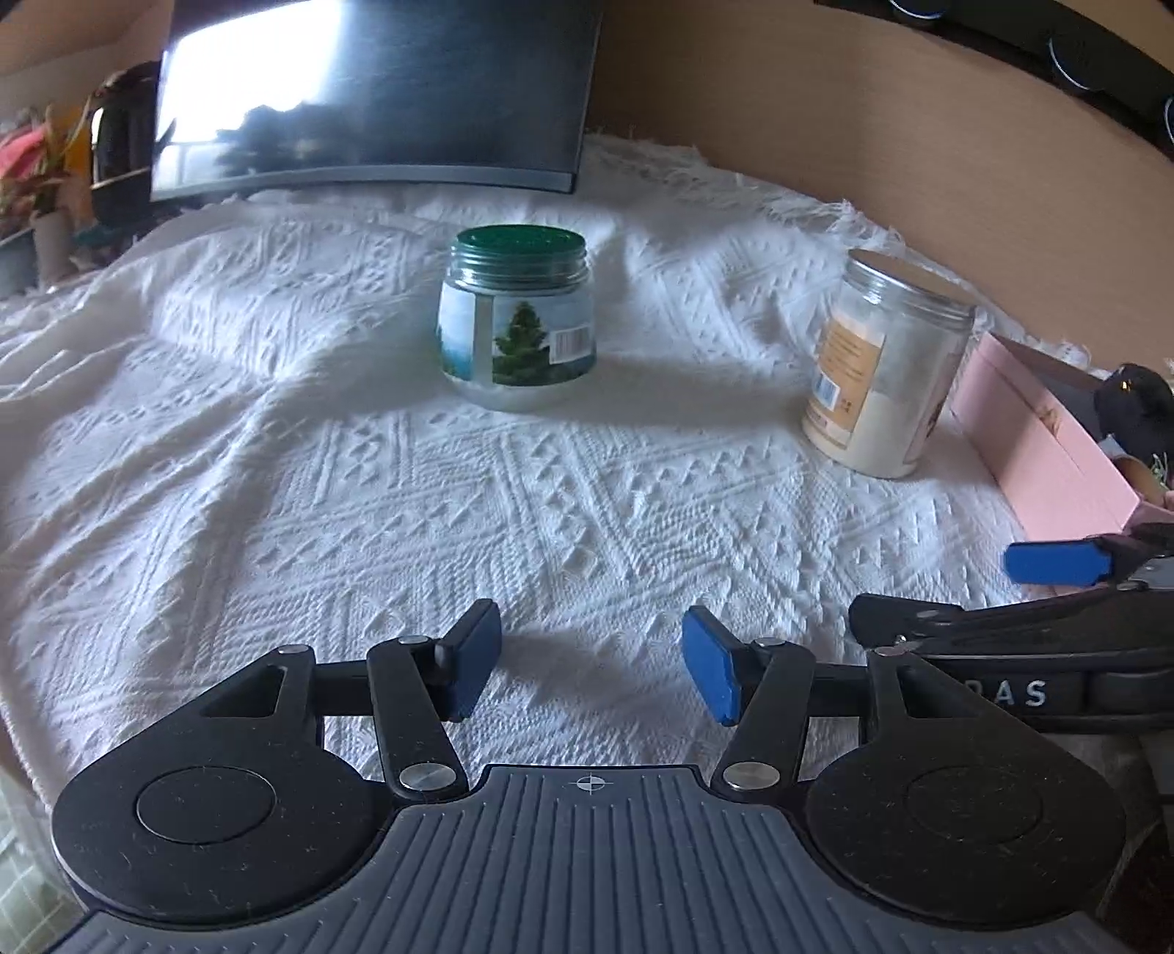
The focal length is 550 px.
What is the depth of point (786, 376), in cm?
33.1
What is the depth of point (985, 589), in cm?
19.5
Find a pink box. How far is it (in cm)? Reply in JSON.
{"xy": [1041, 448], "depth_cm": 22.2}
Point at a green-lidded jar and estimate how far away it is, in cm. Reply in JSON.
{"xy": [515, 323], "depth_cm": 23.4}
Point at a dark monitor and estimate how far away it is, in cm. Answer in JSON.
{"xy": [307, 91], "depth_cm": 38.7}
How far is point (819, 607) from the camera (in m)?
0.18
